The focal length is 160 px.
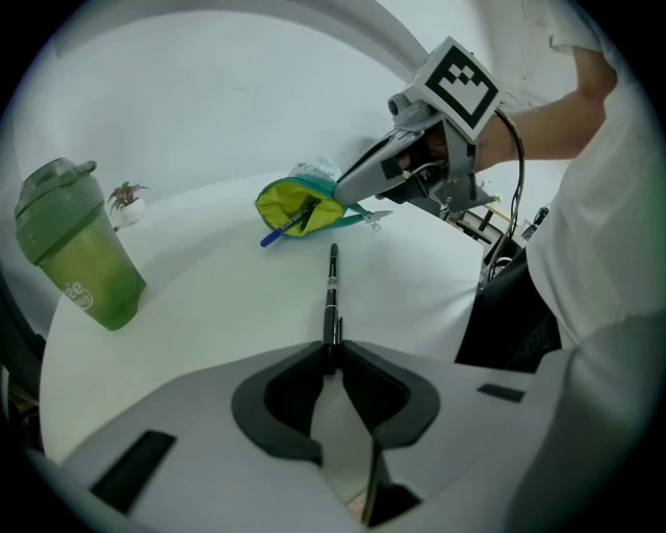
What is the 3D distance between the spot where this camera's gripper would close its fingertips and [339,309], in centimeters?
3.0

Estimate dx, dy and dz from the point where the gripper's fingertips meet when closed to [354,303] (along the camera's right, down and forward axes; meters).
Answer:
(0.012, -0.016, 0.034)

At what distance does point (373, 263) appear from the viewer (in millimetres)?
189

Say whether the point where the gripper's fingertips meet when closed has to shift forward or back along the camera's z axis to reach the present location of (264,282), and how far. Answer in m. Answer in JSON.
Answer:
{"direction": "forward", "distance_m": 0.038}

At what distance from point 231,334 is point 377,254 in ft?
0.603

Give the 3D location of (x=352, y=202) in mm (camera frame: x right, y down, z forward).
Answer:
(21, -66, 161)

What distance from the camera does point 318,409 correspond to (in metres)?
0.077

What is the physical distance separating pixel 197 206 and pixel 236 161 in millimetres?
287

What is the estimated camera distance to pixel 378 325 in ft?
0.425

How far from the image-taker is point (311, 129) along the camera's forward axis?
516 millimetres

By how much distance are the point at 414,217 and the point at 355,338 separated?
31.3 cm

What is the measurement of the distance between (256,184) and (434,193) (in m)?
0.411

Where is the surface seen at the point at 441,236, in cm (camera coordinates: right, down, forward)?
(21.9, -5.4, 27.6)

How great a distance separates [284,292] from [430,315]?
0.148 metres

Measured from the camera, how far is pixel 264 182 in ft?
1.272

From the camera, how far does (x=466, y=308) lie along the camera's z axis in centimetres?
15.2

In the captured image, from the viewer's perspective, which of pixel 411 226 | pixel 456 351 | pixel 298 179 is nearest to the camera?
pixel 456 351

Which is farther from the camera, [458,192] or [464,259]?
[464,259]

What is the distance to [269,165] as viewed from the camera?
1.669ft

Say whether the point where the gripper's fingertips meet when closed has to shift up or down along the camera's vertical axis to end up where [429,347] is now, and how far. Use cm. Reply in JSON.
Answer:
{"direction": "down", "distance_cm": 2.1}

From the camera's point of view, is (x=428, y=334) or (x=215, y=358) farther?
(x=428, y=334)

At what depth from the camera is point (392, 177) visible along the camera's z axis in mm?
127

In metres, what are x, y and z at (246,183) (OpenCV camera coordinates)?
(-0.239, -0.222, 0.375)

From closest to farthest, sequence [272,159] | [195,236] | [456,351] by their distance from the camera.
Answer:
1. [456,351]
2. [195,236]
3. [272,159]

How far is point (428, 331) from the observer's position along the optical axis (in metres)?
0.129

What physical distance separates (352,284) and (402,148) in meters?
0.135
